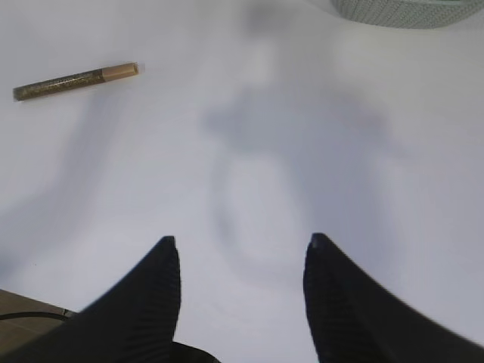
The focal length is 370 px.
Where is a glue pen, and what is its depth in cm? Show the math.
Position in the image: (76, 81)
Opposite edges: (13, 95), (138, 67)
Size in pixels = √((138 − 13)² + (95 − 67)²) = 128 px
Actual size ≈ 13.2 cm
Depth = focal length × actual size ÷ size in pixels = 370 × 13.2 ÷ 128 = 38.2 cm
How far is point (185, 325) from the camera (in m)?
0.358
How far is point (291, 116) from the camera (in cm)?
36.6
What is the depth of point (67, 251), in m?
0.374
